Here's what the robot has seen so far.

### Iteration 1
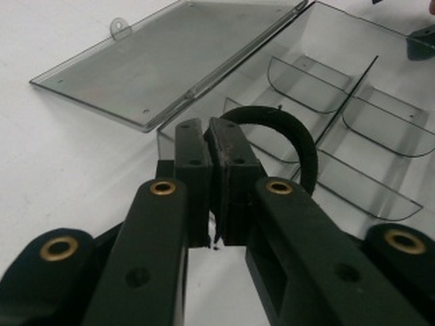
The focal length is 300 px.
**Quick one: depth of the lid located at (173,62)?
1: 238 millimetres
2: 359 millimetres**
1

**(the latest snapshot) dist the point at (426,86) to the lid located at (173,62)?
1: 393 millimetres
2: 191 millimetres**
2

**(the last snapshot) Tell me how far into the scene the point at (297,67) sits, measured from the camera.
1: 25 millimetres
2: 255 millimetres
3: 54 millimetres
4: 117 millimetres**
2


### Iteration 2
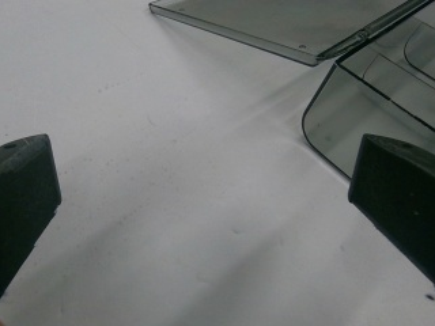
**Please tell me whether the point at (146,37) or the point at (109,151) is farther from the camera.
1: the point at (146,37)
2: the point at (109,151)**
1

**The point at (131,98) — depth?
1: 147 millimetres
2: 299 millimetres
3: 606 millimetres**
1

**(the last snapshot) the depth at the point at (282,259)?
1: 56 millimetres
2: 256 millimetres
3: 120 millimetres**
3

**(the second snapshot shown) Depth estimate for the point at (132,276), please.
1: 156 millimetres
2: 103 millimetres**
2


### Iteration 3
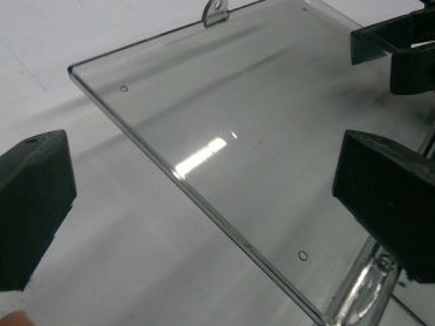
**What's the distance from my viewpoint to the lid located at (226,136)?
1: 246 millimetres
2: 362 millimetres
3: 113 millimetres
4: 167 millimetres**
4

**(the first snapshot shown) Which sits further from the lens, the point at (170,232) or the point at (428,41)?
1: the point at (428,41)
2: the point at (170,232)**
1

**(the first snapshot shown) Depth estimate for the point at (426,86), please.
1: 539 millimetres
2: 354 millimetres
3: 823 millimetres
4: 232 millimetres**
4

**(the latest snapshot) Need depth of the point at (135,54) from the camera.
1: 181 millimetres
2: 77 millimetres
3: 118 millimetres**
1

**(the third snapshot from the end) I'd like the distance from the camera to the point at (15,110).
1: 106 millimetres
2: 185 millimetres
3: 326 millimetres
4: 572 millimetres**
2

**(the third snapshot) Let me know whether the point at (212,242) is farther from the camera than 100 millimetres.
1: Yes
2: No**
1

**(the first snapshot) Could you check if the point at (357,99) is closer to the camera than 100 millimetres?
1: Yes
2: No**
2

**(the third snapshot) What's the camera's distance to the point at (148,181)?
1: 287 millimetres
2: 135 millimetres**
2

